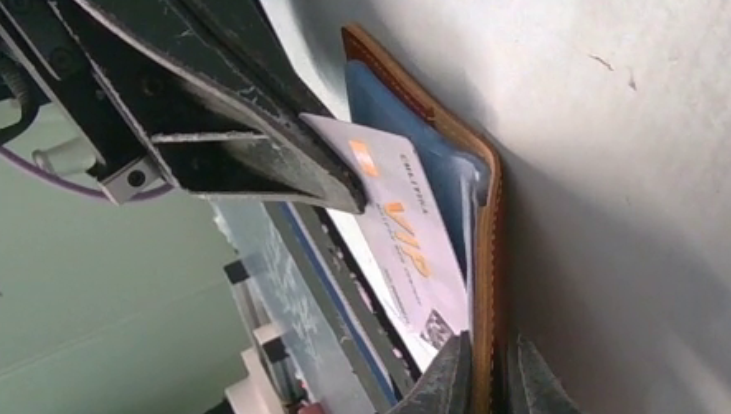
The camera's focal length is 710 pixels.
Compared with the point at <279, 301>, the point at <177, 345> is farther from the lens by one thousand two hundred thirty-four millimetres.
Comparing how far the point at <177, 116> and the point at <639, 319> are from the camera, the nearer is the point at <639, 319>.
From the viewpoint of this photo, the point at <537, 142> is one hundred fifty millimetres away.
